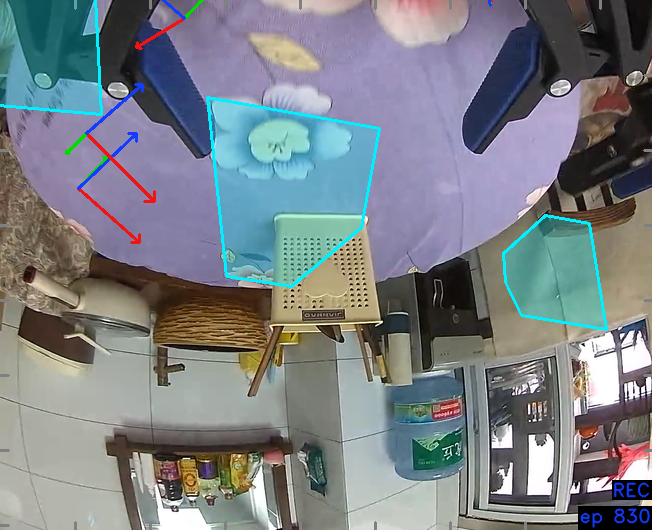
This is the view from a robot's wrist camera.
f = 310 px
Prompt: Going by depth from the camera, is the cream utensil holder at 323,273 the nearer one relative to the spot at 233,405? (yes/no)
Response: yes

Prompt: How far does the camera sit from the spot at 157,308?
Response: Maybe 102.3 cm.

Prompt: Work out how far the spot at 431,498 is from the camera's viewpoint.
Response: Roughly 105.9 cm from the viewpoint.

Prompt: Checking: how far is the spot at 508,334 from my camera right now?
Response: Depth: 99.7 cm.

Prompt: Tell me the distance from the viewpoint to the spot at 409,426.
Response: About 94.2 cm.

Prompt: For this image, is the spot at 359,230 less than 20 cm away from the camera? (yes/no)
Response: no

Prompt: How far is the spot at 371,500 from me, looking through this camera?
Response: Depth: 91.5 cm.

